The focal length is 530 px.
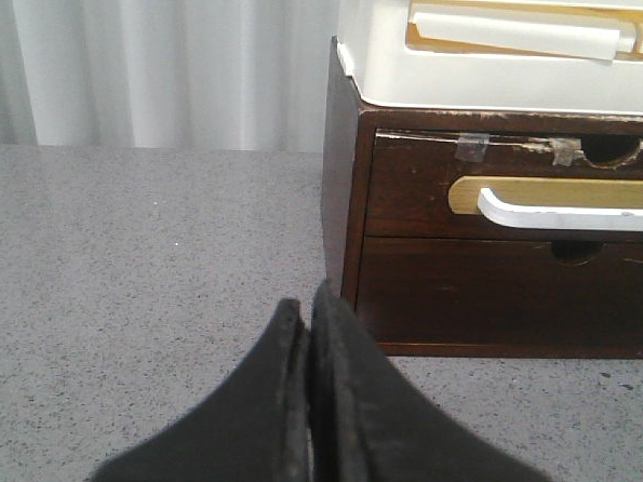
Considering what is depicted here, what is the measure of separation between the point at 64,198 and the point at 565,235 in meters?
0.57

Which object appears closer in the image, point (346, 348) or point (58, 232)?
point (346, 348)

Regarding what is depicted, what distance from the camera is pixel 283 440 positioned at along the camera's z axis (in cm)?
6.2

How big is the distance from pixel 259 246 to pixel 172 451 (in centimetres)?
52.9

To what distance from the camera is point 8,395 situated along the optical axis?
396 millimetres

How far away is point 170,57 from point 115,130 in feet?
0.47

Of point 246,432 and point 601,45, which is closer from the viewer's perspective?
point 246,432

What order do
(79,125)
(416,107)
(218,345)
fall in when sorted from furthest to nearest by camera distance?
(79,125) → (218,345) → (416,107)

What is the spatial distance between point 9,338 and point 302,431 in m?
0.46

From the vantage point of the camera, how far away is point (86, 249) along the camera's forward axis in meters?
0.57

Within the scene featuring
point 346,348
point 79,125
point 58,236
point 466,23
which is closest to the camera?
point 346,348

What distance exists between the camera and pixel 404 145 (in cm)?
34.9

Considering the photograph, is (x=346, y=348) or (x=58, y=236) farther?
(x=58, y=236)

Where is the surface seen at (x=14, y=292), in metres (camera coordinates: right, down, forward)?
(-0.287, 0.048, 0.499)

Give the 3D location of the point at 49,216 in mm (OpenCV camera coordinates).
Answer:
(-319, -29, 622)

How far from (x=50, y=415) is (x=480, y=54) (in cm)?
38.0

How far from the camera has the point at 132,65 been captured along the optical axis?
73.1 cm

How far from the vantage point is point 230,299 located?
502 mm

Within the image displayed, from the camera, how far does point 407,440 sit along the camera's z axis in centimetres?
6.2

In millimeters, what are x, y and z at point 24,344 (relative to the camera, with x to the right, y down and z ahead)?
(-245, 85, 442)

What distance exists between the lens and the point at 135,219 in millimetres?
623

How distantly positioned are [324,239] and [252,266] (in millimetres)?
84

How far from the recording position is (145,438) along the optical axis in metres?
0.37
